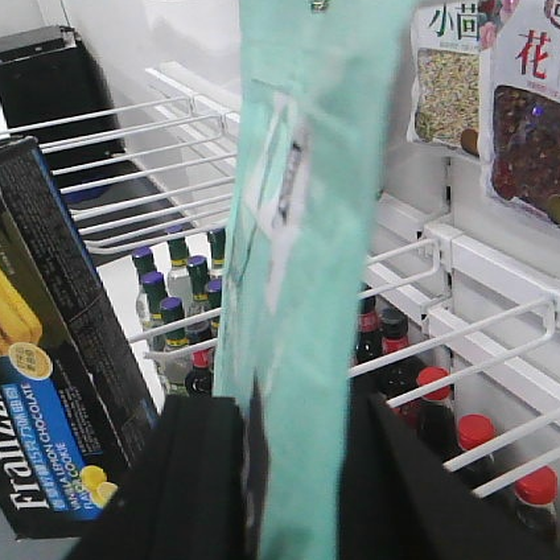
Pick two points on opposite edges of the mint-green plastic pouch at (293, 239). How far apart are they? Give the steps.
Actual size ≈ 7.0 cm
Opposite edges: (250, 549), (325, 12)
Size in the image = √((325 − 250)² + (549 − 12)²) = 542 px
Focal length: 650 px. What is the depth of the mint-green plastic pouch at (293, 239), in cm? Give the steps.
Distance from the camera = focal length × actual size ÷ size in the image = 650 × 7.0 ÷ 542 = 8.4 cm
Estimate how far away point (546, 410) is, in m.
0.544
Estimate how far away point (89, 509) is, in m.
0.317
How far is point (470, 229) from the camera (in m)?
0.589
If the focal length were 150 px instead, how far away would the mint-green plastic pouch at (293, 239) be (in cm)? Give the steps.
Distance from the camera = focal length × actual size ÷ size in the image = 150 × 7.0 ÷ 542 = 1.9 cm
